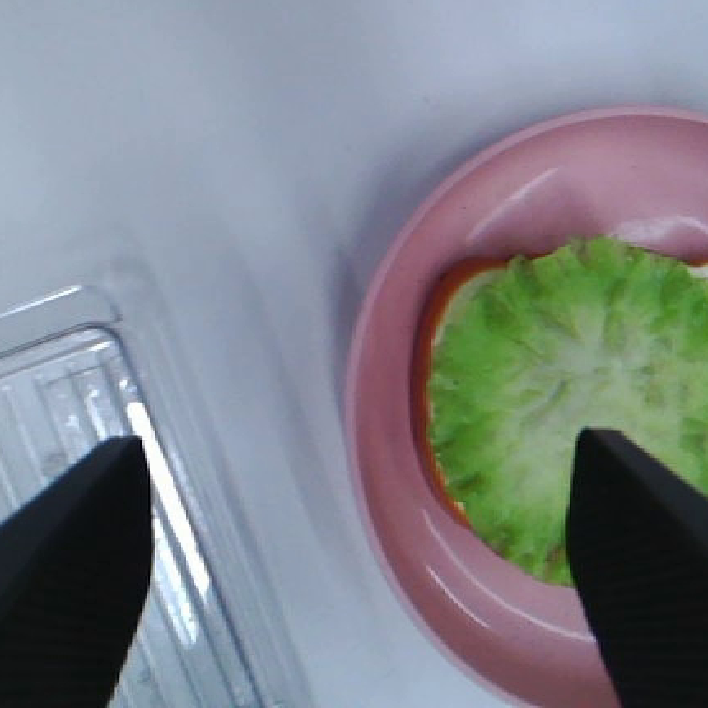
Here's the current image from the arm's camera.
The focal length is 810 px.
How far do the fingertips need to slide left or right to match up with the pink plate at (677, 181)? Maybe 11.8 centimeters to the right.
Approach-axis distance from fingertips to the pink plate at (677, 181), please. 18.4 centimeters more.
